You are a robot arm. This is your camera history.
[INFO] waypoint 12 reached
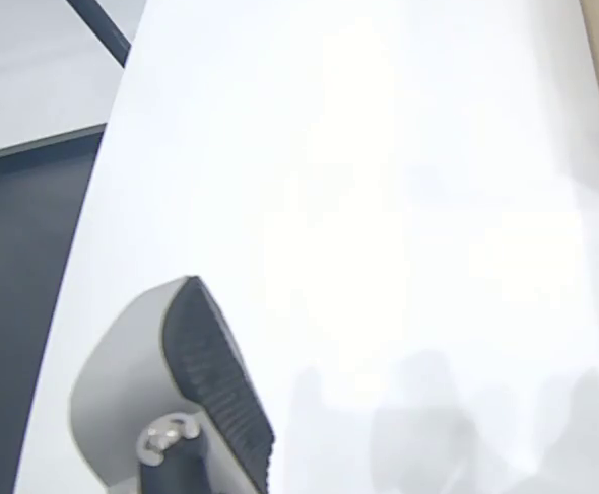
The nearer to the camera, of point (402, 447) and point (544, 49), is point (402, 447).
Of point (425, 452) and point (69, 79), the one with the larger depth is point (69, 79).
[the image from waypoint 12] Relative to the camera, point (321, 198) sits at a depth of 0.260 m.
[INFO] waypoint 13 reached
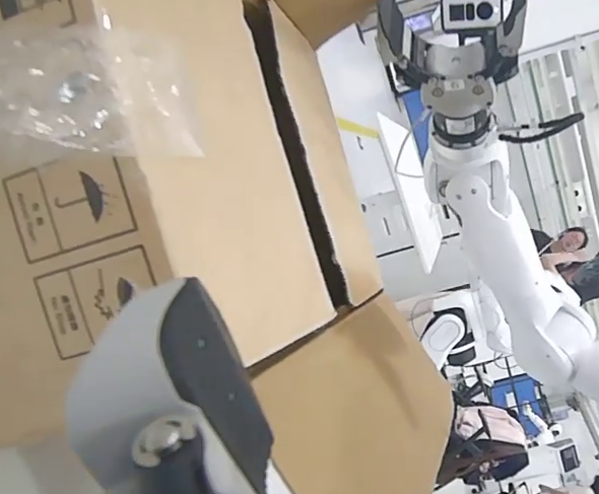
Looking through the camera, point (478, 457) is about 2.613 m away.
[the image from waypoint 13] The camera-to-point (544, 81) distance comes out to 6.350 m.
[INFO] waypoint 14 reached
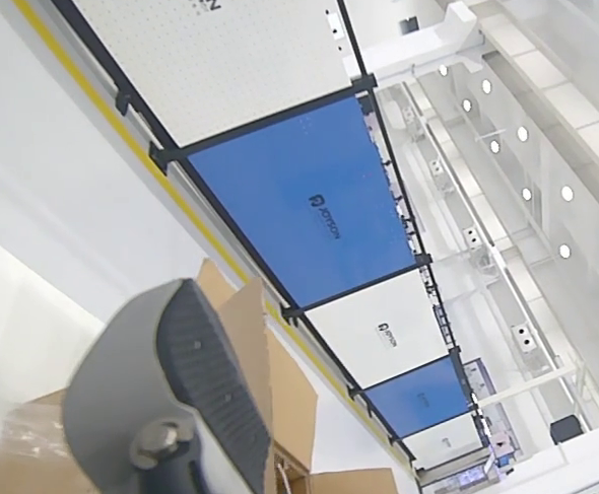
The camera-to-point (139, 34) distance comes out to 2.428 m.
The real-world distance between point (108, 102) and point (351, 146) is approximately 1.181 m.
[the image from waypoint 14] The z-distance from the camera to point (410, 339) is 4.224 m.
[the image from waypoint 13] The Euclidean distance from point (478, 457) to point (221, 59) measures 2.896 m.
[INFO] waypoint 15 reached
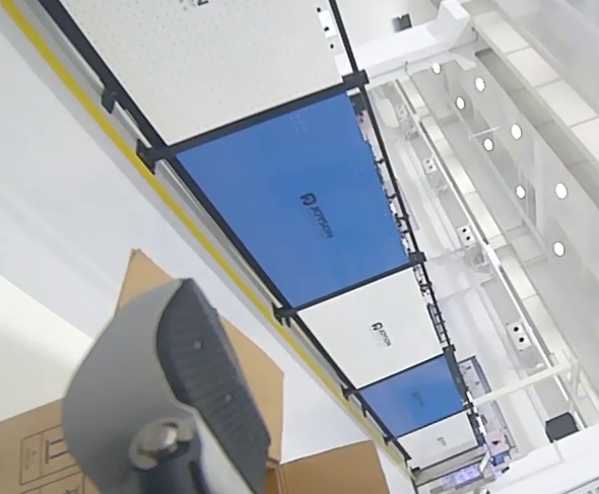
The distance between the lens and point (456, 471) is 5.868 m.
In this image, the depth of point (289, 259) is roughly 3.410 m.
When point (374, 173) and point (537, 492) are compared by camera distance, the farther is point (537, 492).
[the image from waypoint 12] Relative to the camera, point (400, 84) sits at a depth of 0.282 m.
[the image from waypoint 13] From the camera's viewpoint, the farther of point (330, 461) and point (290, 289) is point (290, 289).
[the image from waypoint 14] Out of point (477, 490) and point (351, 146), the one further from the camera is point (477, 490).
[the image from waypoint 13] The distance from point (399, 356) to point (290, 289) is 0.157 m.
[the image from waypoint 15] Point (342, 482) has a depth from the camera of 0.593 m.
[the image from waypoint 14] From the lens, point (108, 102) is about 2.579 m away.
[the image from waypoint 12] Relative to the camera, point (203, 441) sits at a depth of 0.089 m.
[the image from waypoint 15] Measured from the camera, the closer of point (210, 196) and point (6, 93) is point (6, 93).
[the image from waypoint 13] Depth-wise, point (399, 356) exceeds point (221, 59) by 0.111 m.
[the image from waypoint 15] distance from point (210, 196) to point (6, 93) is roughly 1.168 m
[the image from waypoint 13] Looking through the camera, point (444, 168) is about 0.534 m away.
